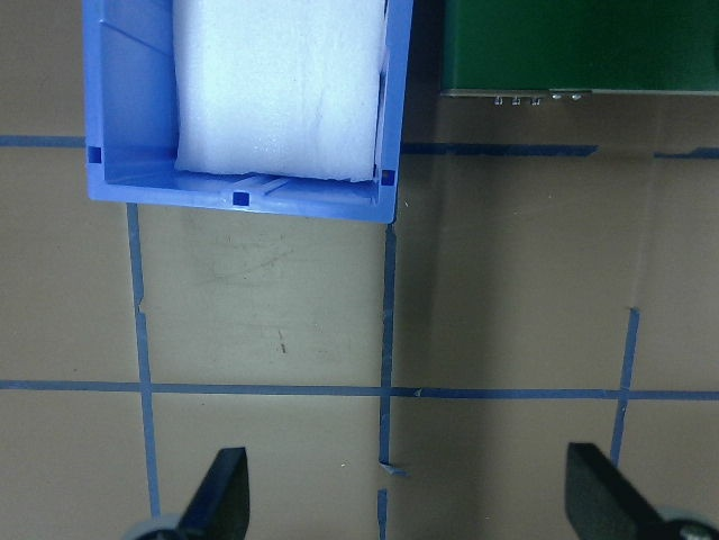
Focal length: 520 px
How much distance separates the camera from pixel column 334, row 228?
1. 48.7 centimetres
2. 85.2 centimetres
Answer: 1
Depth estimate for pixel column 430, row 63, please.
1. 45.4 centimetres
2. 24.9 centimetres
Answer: 1
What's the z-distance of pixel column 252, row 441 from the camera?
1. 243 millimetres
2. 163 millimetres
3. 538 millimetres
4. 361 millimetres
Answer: 3
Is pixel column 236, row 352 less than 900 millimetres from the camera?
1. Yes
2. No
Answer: 1
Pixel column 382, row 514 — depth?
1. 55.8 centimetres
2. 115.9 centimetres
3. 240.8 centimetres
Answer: 1
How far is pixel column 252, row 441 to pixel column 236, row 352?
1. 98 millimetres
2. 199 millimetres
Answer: 1
